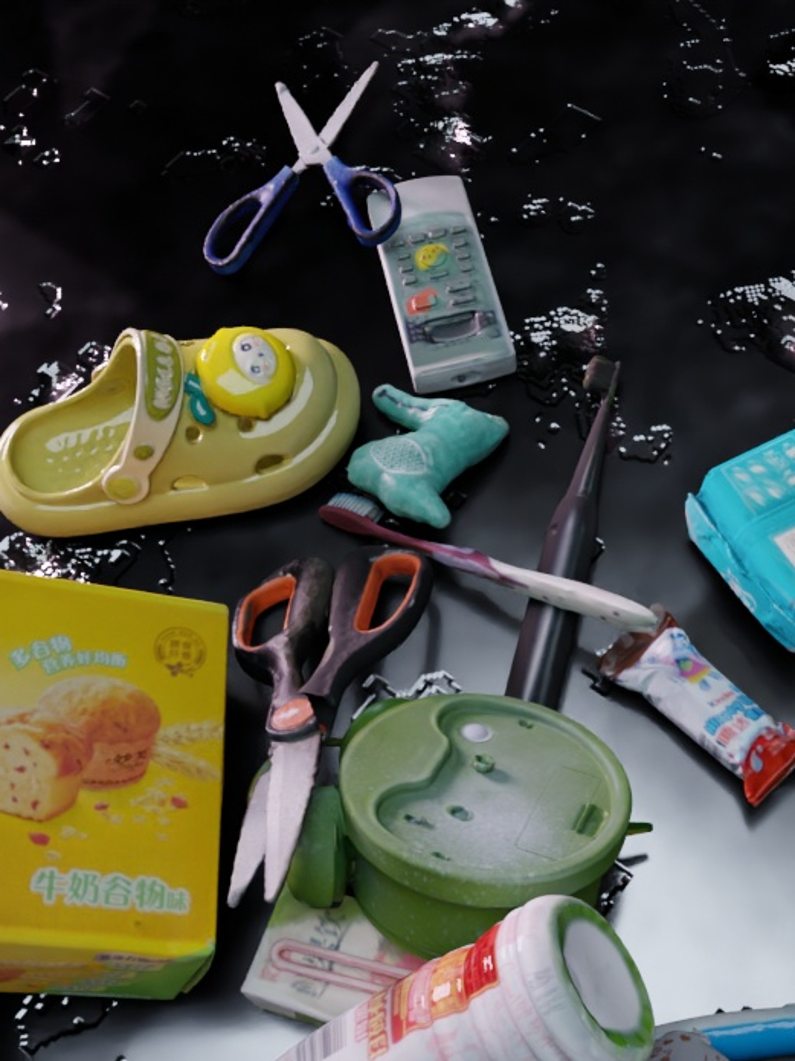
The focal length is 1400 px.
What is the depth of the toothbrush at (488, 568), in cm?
65.3
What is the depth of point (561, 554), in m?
0.657
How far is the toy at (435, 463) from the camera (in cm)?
69.3
